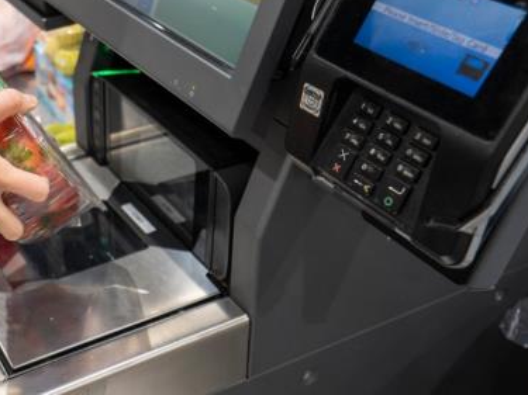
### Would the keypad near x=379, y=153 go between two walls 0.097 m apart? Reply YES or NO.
YES

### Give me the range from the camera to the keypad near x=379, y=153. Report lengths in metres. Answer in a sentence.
From the viewpoint of this photo, the keypad near x=379, y=153 is 0.700 m away.

